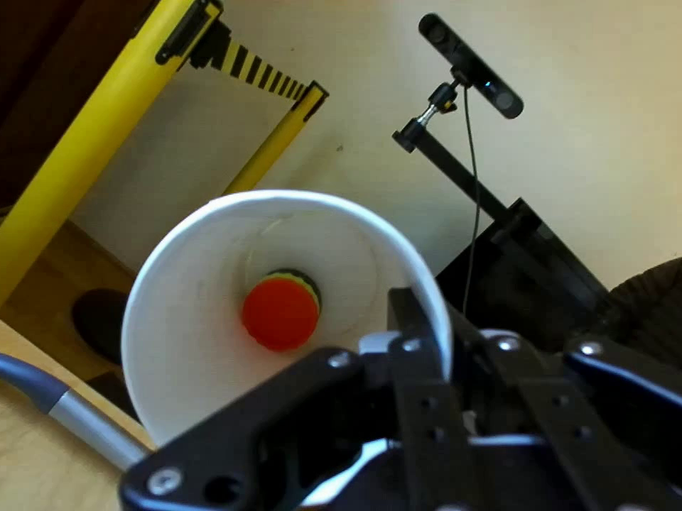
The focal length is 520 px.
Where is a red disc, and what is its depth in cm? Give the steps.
Pixel: (282, 304)
Opposite edges: (263, 345), (296, 282)
Size in the image = √((296 - 263)² + (345 - 282)²) = 71 px
Actual size ≈ 3.2 cm
Depth = focal length × actual size / size in the image = 520 × 3.2 / 71 = 23.4 cm
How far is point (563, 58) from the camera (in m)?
1.89
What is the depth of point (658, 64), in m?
1.85
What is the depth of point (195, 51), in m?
0.72
